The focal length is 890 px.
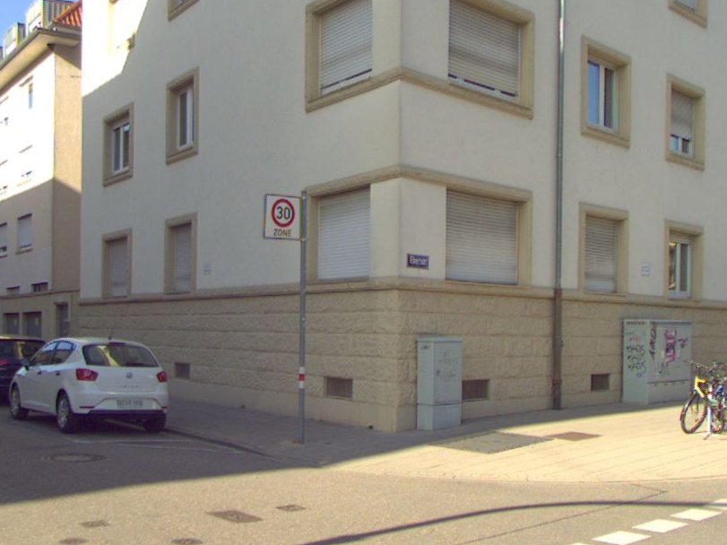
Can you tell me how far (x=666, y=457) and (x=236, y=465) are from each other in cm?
512

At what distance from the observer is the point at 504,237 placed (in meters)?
15.9

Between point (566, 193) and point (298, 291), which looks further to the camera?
point (566, 193)

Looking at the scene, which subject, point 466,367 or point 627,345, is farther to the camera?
point 627,345

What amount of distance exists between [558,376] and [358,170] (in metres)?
5.40

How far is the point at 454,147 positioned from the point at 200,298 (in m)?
6.64

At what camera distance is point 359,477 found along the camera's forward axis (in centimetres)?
940

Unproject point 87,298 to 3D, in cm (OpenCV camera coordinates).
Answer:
(-759, 68, 2370)

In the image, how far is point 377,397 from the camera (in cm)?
1372

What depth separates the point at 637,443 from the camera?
1217 cm

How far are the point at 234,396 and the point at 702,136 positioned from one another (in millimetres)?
12194

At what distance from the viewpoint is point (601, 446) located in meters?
11.8

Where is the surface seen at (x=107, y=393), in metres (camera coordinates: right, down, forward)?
(-3.75, 1.71, 12.60)

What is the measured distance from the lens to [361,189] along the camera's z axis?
571 inches

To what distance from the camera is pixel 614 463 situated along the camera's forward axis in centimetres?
1062

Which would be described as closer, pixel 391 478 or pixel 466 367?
pixel 391 478

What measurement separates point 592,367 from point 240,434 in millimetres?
7880

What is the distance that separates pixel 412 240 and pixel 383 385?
2.14m

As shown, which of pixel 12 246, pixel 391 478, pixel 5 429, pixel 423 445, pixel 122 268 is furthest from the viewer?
pixel 12 246

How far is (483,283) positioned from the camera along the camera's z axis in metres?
15.0

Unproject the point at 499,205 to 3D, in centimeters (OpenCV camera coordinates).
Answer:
(225, -108, 1579)

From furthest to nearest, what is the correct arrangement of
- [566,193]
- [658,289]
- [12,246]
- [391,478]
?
[12,246] → [658,289] → [566,193] → [391,478]

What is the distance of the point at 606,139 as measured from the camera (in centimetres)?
1824
